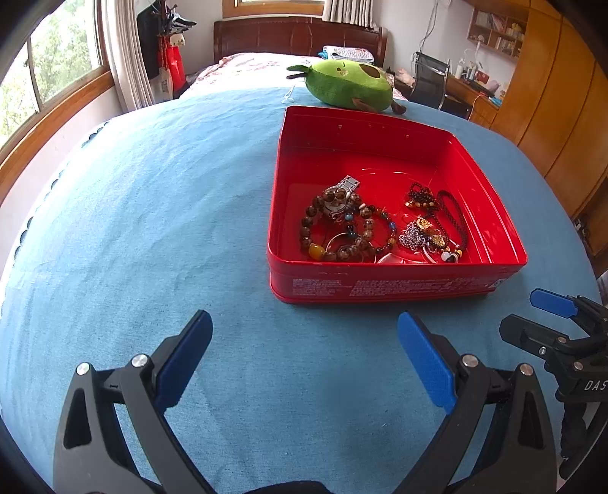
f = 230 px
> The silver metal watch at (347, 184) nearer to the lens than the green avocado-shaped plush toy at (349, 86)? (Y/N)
Y.
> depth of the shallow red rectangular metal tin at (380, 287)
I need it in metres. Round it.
0.17 metres.
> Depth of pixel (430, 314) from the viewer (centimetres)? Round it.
19 centimetres.
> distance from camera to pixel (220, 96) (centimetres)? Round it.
44 centimetres.
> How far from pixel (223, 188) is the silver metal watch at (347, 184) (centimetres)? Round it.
14 centimetres.
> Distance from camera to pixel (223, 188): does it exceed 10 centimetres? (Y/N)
Y.
